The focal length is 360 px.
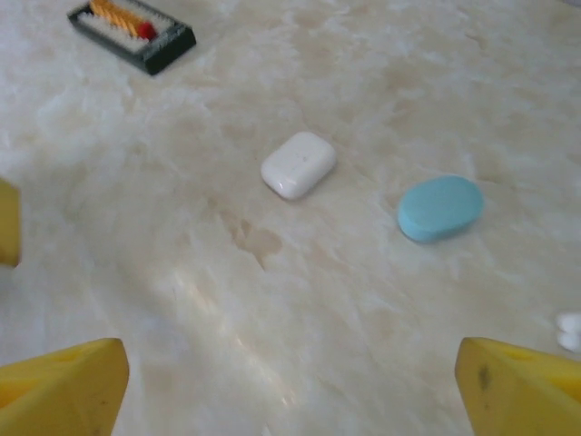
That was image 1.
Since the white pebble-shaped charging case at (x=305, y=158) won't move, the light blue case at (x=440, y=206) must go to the left in the image to meet it.
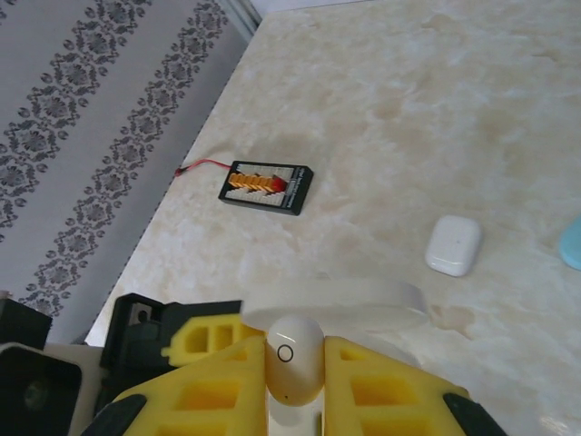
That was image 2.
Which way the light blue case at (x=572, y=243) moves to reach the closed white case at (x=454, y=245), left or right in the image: left.
